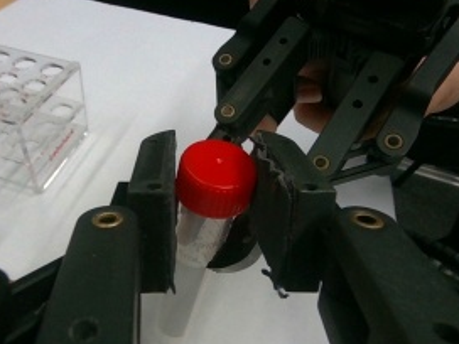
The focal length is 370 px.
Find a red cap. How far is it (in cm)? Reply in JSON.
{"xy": [216, 169], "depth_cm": 9.4}
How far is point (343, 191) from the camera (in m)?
0.307
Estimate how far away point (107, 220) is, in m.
0.070
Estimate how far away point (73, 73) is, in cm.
28.0
